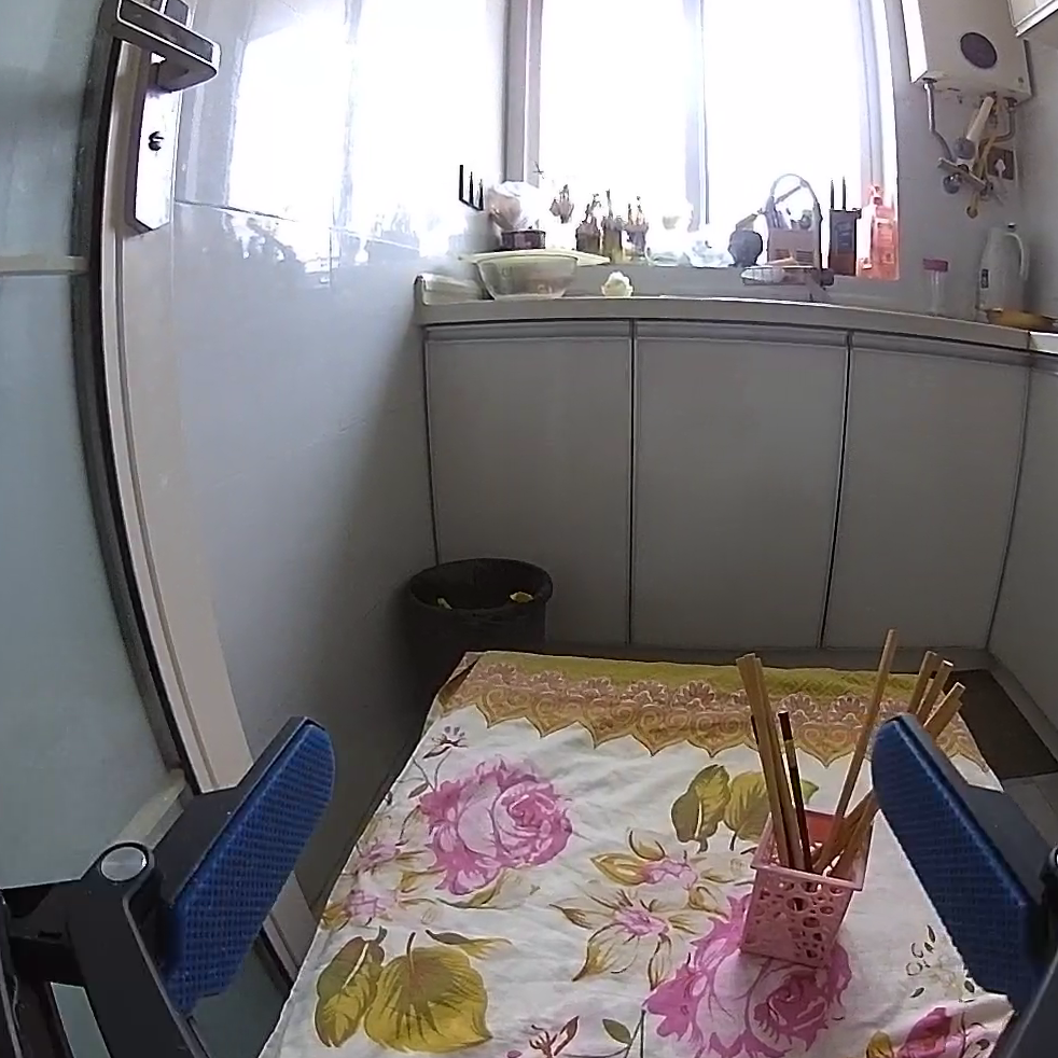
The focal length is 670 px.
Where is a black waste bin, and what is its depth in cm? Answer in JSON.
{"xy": [447, 620], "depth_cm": 103.5}
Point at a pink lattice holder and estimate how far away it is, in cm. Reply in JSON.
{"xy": [795, 912], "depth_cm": 39.8}
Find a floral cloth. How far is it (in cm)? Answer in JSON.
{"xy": [531, 1029], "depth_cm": 35.8}
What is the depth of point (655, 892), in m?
0.491
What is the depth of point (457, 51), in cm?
118.9
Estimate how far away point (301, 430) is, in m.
0.796
